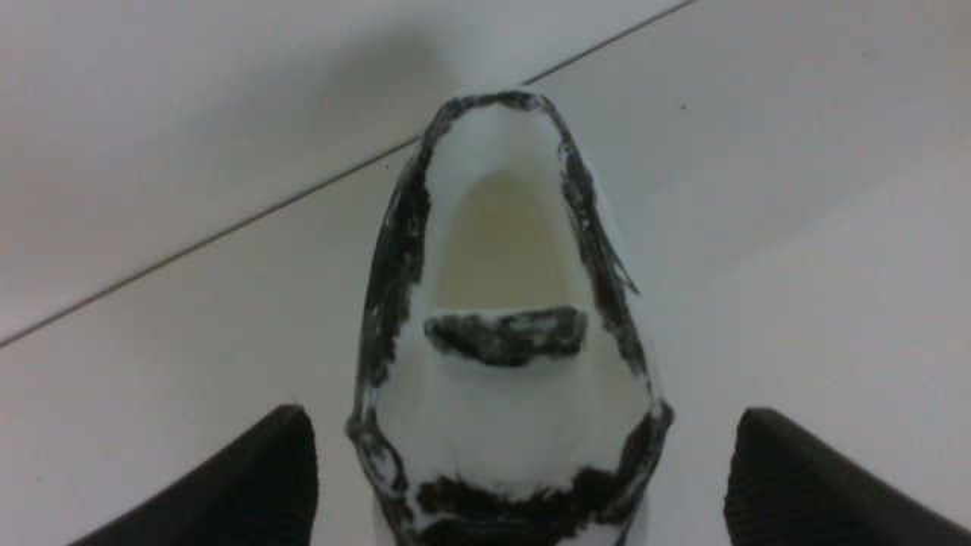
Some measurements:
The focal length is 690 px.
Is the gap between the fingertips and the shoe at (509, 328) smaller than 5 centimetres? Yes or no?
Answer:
yes
